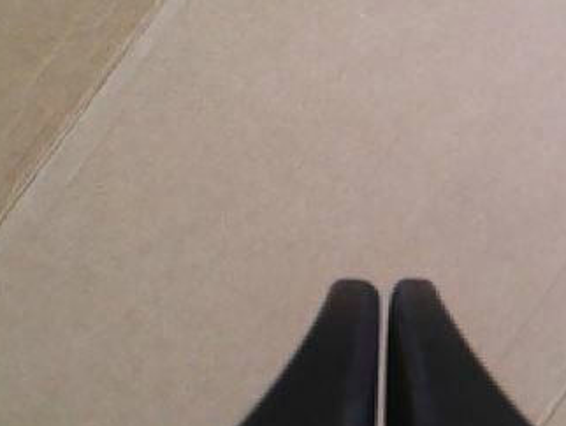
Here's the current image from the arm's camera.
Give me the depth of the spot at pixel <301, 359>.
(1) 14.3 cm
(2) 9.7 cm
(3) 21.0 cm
2
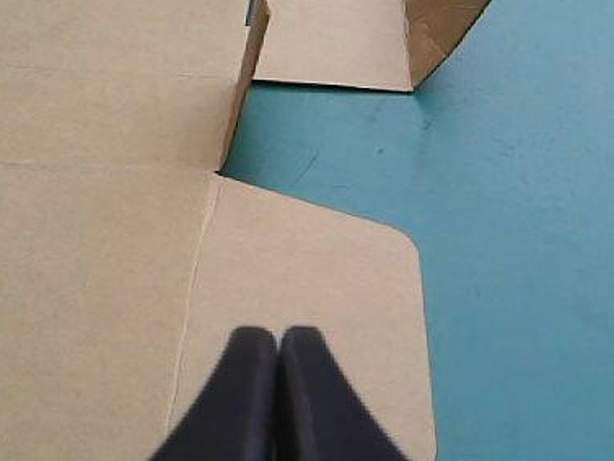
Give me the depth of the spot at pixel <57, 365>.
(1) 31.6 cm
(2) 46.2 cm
1
